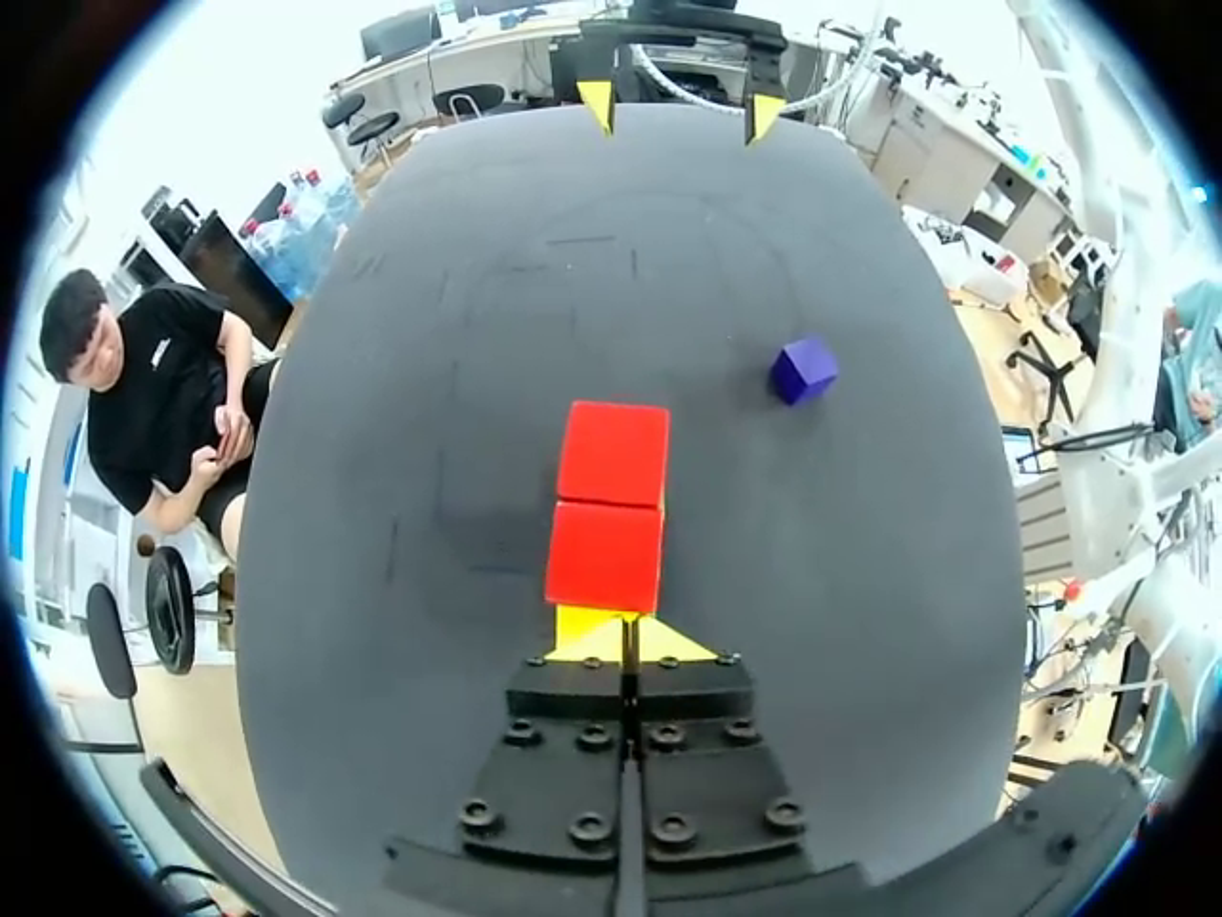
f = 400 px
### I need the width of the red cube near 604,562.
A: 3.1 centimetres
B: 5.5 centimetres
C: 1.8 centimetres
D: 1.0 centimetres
A

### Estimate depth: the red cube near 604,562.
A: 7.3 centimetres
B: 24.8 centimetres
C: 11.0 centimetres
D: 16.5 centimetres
C

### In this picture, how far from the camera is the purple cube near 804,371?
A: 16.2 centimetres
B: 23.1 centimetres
B

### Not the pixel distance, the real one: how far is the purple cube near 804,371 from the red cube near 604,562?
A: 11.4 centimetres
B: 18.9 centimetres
B

